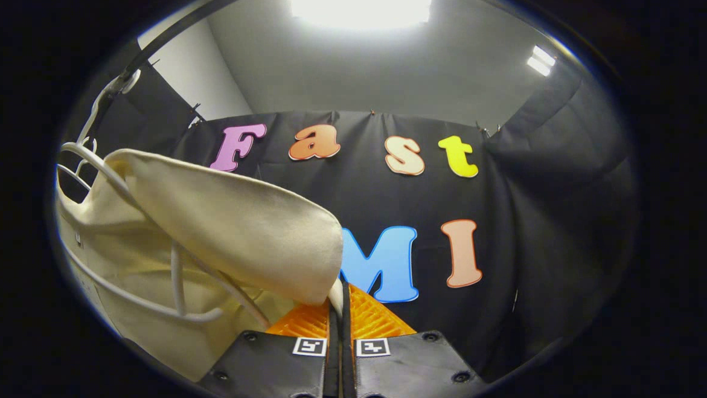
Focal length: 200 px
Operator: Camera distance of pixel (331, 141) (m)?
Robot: Pixel (331, 141) sits about 0.818 m away.
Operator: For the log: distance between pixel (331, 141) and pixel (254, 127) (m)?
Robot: The distance is about 0.443 m.
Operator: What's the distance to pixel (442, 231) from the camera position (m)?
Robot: I'd estimate 0.629 m.
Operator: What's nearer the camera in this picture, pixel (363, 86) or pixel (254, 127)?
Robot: Pixel (254, 127) is in front.
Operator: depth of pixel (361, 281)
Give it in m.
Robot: 0.557 m.
